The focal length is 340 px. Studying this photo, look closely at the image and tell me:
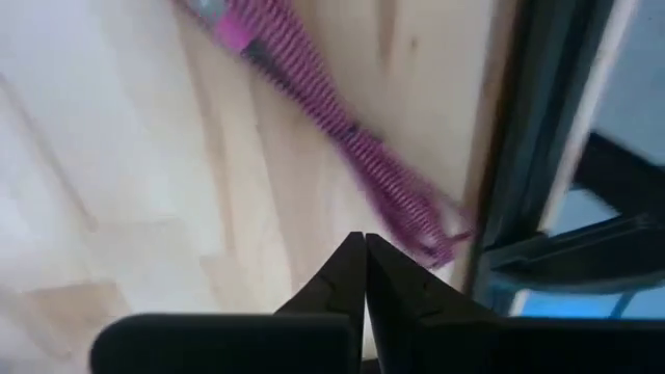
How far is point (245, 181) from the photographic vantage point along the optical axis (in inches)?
5.68

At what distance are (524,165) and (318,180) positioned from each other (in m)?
0.086

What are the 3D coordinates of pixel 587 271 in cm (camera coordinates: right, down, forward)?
(10.5, 3.4, 13.8)

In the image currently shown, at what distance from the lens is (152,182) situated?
0.139m

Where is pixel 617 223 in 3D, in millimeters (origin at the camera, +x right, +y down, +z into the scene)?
(127, 16, 149)

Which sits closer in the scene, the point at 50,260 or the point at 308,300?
the point at 308,300

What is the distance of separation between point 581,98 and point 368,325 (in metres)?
0.160

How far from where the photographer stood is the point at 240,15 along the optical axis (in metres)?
0.101

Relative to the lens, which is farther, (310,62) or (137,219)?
(137,219)

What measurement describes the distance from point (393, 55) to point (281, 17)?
42 millimetres

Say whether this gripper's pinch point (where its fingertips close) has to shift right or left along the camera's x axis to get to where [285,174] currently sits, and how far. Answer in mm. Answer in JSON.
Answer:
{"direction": "left", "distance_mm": 31}

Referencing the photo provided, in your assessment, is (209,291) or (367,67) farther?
(209,291)

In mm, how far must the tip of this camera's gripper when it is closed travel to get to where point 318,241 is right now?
61

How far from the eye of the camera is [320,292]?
6.7cm

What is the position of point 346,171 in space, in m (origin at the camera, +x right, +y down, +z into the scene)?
(0.006, -0.007, 0.147)

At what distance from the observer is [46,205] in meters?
0.140

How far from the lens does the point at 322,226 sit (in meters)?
0.162

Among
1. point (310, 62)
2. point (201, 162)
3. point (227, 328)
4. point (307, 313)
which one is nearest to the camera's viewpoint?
point (227, 328)

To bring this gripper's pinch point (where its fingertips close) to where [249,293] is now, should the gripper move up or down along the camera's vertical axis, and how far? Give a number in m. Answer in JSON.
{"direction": "down", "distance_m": 0.038}

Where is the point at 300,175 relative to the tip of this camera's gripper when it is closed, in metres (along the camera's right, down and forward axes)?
(-0.024, -0.024, 0.036)

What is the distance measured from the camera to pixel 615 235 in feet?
0.474

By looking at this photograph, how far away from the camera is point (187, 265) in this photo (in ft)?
0.546

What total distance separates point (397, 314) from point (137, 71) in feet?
0.374

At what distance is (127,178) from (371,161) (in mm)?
99

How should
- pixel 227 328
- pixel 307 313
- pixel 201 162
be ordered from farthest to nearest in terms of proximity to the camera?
pixel 201 162
pixel 307 313
pixel 227 328

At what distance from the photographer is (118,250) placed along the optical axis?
0.157m

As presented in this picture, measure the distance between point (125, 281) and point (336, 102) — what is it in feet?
0.451
